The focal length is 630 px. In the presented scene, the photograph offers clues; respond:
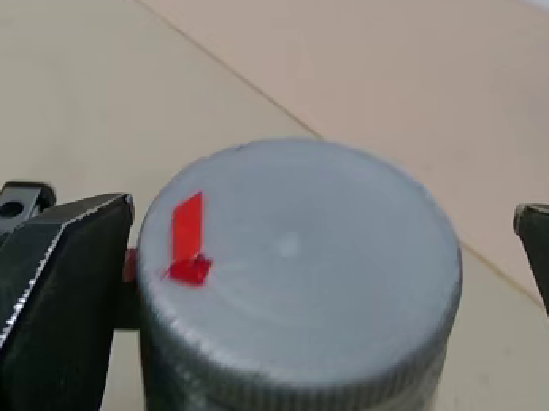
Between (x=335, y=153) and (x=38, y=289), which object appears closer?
(x=38, y=289)

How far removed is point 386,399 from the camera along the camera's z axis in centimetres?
8.3

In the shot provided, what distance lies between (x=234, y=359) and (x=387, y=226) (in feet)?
0.106

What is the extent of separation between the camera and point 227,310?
0.079 m

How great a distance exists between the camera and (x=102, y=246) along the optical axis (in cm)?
8.4

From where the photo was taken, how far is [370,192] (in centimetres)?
9.9

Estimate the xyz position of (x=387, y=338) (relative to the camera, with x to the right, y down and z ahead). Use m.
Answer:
(0.014, 0.017, 0.081)

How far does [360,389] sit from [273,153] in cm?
4.1

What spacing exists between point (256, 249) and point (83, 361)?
2.6 cm

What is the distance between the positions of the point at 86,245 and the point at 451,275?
5.2 centimetres

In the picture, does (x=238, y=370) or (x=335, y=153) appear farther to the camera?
(x=335, y=153)

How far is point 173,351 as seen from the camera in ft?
0.265

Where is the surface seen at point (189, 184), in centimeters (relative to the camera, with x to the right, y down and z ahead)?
(-1.3, -0.3, 9.6)

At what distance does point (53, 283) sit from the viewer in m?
0.069

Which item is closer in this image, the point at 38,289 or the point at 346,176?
the point at 38,289

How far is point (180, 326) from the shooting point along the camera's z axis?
78 mm

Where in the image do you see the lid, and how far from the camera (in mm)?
[294, 268], 84 mm

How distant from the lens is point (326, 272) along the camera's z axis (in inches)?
3.34
